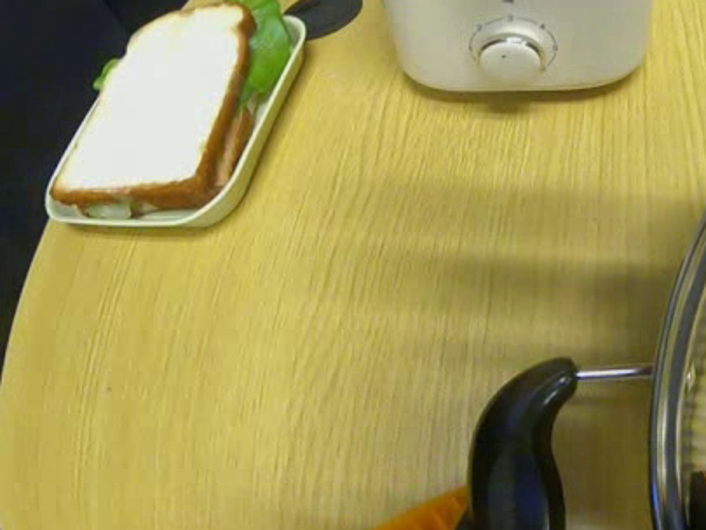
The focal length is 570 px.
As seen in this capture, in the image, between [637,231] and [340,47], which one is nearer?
[637,231]

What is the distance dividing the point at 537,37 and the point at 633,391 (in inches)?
6.11

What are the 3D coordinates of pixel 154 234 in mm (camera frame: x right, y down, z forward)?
(-105, -16, 275)

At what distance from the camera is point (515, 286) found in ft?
0.66

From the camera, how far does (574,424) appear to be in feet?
0.56

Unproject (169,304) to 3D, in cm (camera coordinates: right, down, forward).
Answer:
(-8.8, 2.0, 25.2)

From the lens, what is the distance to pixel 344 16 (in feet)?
1.01

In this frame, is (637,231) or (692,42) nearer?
(637,231)

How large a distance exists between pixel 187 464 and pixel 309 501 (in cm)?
5.9

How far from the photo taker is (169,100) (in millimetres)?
257

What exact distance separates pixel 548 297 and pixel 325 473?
112 mm

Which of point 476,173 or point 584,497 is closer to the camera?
point 584,497

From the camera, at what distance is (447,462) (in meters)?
0.18

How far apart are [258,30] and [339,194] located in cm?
11.7

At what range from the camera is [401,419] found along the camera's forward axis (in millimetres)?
195

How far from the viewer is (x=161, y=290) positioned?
258mm

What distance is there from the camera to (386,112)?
0.850 ft
